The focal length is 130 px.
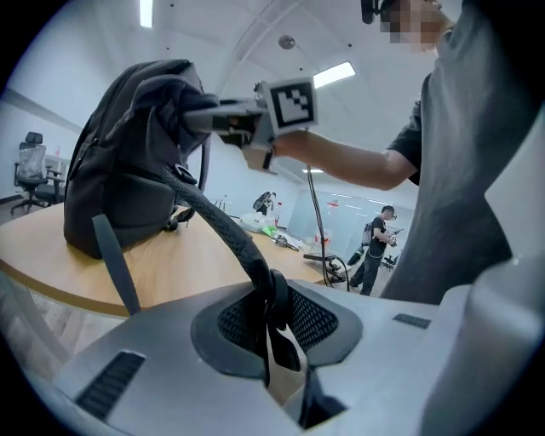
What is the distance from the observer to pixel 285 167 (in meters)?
5.646

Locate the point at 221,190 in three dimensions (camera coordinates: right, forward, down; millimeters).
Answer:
(-1910, 4578, -1010)

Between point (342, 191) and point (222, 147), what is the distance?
513.8 centimetres

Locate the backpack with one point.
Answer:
[128,170]

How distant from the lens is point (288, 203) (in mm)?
6687

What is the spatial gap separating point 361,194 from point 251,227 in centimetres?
537.2

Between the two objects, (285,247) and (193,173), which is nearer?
(285,247)

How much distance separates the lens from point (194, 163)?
12.405ft

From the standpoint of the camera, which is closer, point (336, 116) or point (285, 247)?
point (285, 247)

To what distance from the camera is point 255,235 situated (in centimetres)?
70.1

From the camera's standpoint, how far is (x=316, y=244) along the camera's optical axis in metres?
0.646

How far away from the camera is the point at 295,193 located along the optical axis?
6862 mm

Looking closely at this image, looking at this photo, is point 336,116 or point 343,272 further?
point 336,116

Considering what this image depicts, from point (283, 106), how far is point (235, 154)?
5.160 m

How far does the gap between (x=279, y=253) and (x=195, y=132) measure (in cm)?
49.8

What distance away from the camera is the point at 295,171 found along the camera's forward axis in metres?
6.023

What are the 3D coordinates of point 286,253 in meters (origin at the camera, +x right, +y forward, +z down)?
(0.061, 0.568, 0.163)

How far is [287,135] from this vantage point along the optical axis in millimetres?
188

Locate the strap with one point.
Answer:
(228, 234)
